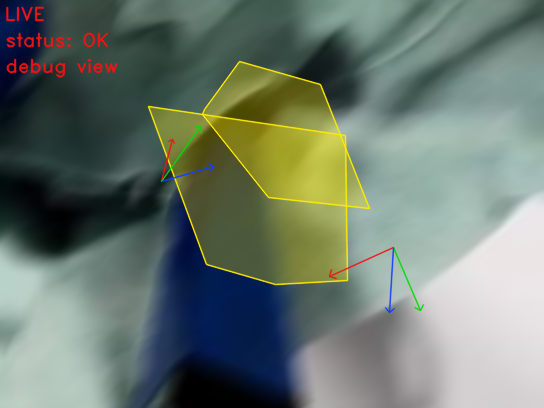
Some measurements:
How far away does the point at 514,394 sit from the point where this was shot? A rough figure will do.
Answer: Maybe 22 cm.
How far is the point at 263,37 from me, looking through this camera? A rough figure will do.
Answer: The depth is 14 cm.
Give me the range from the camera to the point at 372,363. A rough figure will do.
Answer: Approximately 23 cm.
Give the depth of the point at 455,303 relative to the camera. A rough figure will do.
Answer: About 21 cm.
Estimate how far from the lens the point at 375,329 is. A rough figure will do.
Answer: I'd estimate 22 cm.
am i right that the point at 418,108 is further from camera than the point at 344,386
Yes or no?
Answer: No.
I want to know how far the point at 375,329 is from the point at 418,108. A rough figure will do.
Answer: Just about 9 cm.
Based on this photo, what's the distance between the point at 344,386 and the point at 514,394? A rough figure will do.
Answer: I get 4 cm.
